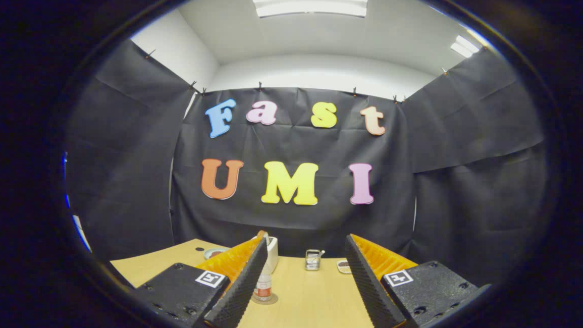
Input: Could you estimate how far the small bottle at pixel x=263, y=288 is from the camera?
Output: I'd say 36.6 cm.
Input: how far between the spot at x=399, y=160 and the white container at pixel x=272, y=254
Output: Around 107.6 cm, point to point.
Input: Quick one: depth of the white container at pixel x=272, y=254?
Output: About 62.3 cm.
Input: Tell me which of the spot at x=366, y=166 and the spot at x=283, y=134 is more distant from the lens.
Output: I'd go with the spot at x=283, y=134.
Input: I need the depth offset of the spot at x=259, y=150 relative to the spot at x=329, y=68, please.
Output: Close to -65.4 cm.
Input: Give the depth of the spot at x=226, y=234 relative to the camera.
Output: Close to 95.9 cm.
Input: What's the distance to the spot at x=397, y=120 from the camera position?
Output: Estimated at 113.0 cm.
